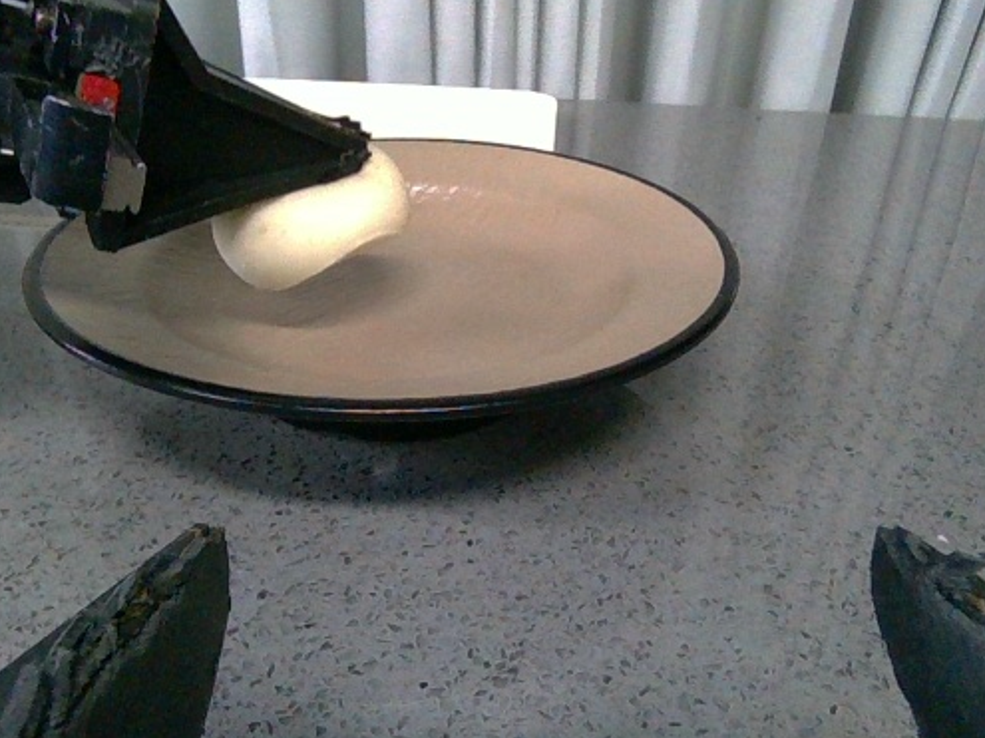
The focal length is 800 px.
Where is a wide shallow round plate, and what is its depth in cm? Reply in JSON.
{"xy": [544, 277], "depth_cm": 29.6}
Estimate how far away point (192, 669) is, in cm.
8.8
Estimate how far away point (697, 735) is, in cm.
15.8
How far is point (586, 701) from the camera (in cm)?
16.5
